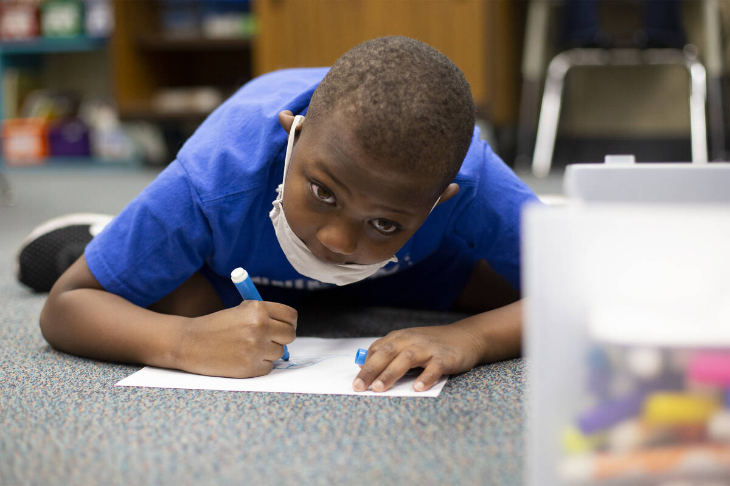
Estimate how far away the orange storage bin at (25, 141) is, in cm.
362.1
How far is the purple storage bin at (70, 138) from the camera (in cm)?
361.5
